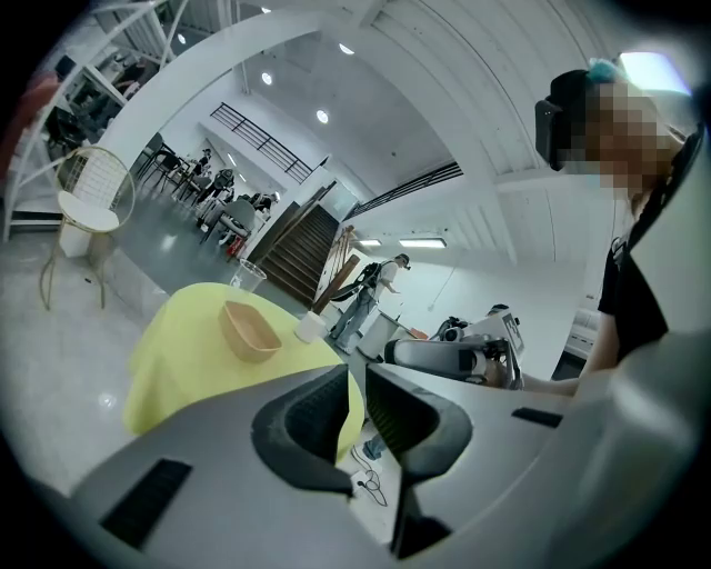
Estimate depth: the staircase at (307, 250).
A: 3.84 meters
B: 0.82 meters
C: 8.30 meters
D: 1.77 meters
A
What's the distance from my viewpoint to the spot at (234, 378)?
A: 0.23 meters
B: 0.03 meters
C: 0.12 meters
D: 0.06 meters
A
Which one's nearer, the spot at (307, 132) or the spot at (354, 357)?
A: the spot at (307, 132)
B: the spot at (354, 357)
B
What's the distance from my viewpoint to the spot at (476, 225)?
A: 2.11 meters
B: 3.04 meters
A
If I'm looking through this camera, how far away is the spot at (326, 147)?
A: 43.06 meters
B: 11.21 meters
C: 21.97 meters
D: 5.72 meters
D
